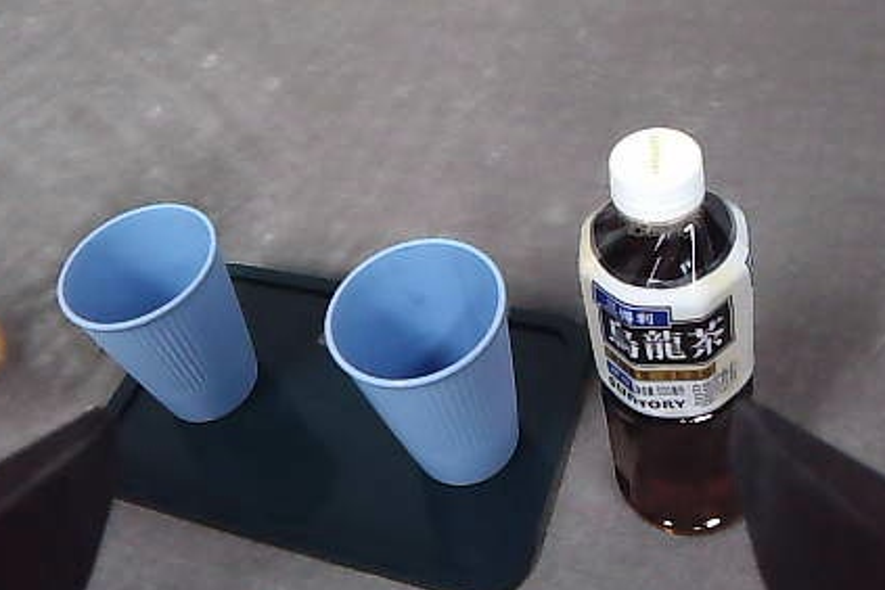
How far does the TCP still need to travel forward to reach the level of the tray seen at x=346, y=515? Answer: 11 inches.
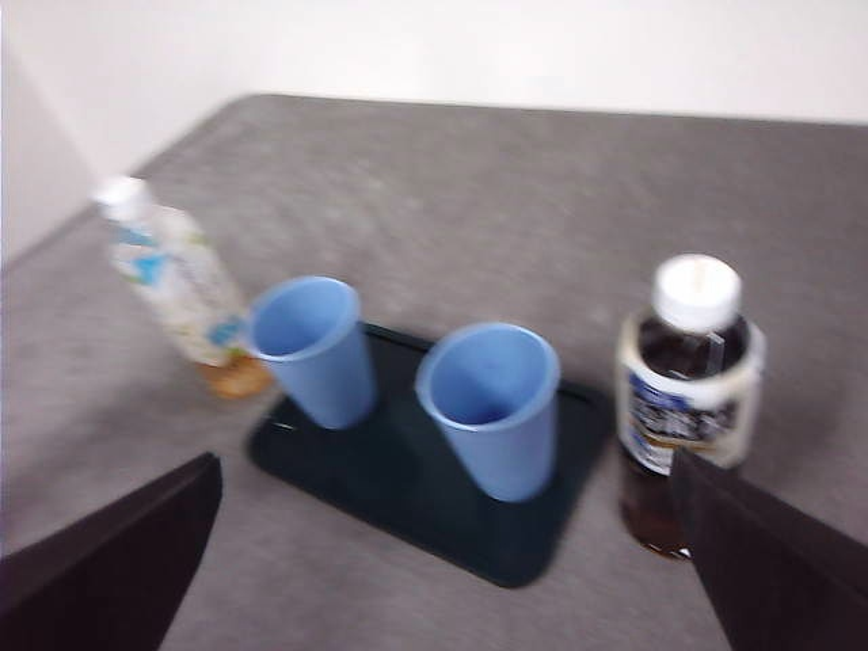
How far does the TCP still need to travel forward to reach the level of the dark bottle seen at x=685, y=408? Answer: 5 inches.
